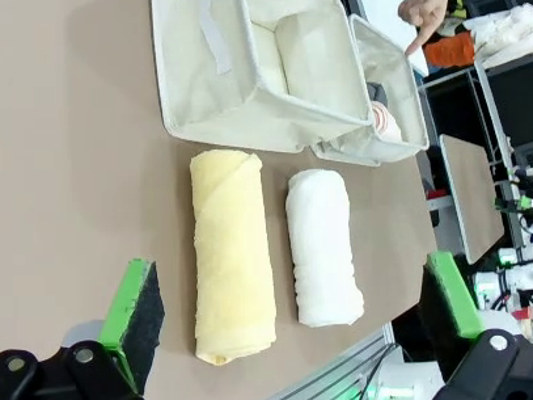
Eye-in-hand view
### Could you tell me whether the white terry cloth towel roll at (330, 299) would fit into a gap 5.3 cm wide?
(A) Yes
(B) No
B

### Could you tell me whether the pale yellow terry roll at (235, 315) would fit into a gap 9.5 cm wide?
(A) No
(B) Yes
B

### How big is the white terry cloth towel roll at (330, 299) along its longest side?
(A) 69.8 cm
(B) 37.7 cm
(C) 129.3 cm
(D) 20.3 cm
D

